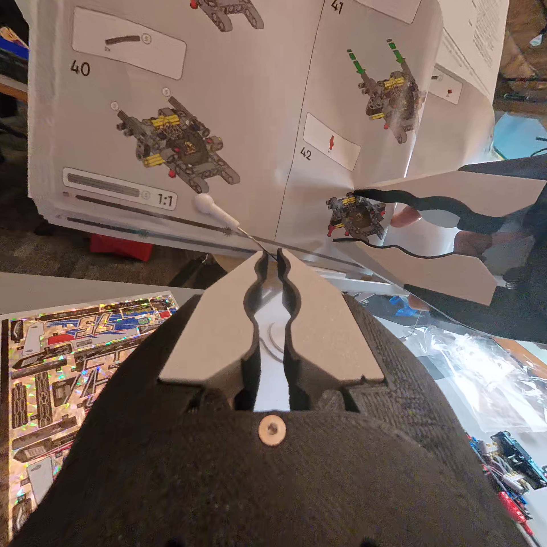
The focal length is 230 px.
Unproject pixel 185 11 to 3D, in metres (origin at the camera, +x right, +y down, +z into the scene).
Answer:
(-0.043, -0.130, 0.114)

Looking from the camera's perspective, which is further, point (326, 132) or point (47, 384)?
point (47, 384)

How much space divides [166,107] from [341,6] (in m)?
0.12

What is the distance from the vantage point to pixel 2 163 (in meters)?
1.64

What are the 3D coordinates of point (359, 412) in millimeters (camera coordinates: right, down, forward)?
(21, 35, 57)

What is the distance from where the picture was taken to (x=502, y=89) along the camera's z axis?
4083 mm

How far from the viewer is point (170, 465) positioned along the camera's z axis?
45 mm

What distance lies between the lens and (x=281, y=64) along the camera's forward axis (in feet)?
0.45

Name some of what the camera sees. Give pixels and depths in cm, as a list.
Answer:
- open instruction booklet [242,112]: 13.2 cm
- glittering sticker sheet [53,355]: 21.3 cm

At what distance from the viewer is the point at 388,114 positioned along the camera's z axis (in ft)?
0.55

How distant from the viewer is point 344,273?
0.629 feet

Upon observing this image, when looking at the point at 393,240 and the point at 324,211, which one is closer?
the point at 324,211

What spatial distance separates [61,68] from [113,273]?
140.1 centimetres

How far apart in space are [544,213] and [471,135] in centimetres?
17.5

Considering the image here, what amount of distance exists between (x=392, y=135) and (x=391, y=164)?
2.0 cm

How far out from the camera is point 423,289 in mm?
137

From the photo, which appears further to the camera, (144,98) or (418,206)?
(418,206)

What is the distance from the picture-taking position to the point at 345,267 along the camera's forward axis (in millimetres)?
191
